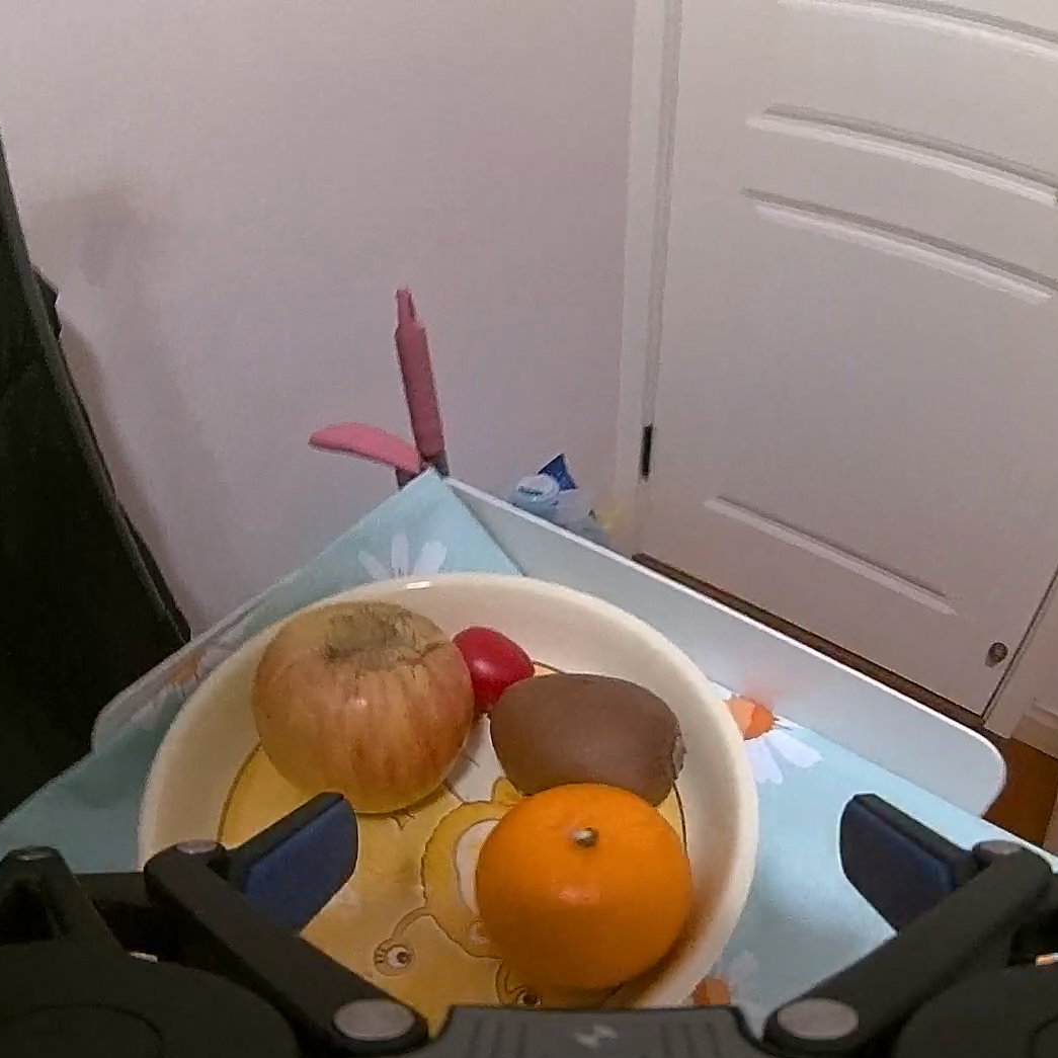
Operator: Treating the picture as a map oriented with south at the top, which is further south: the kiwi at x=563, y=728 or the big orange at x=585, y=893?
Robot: The kiwi.
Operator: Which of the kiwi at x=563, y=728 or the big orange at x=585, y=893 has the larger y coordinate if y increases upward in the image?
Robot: The kiwi.
